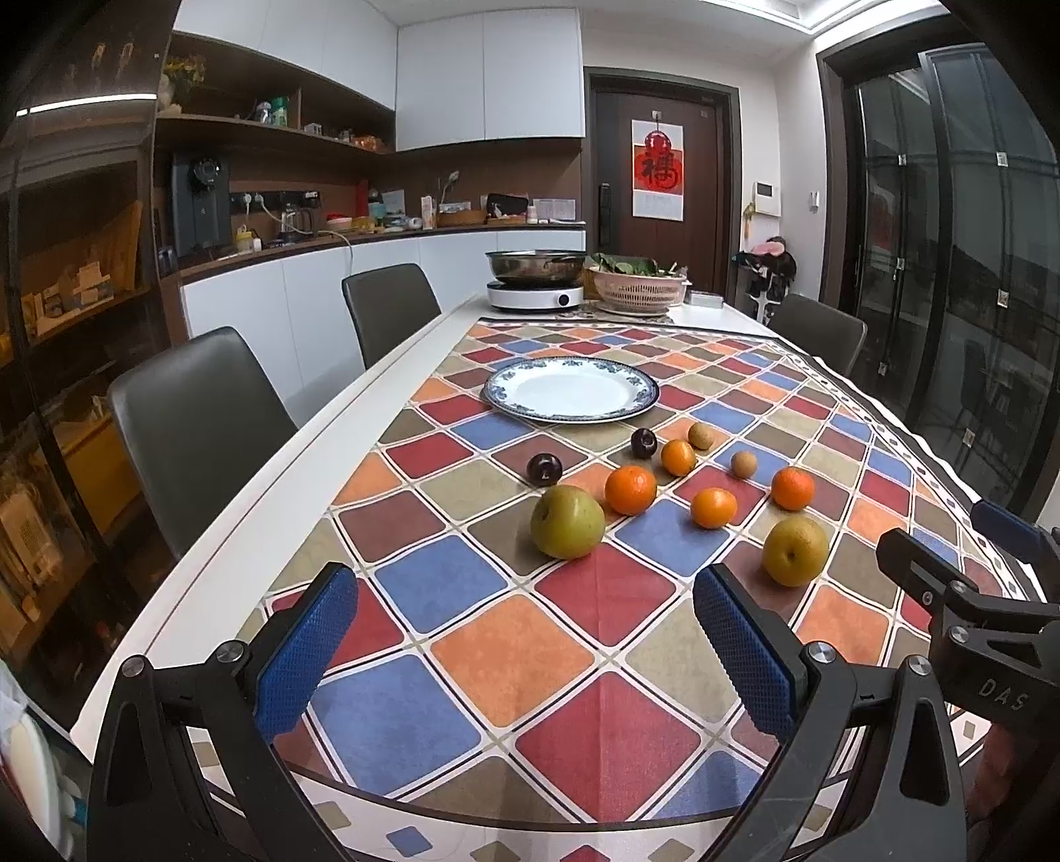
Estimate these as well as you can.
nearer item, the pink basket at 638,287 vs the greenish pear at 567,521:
the greenish pear
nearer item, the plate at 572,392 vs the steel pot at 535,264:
the plate
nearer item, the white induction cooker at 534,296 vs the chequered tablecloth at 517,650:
the chequered tablecloth
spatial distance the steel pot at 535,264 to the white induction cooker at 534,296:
7.6 cm
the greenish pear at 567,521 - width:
4.8 cm
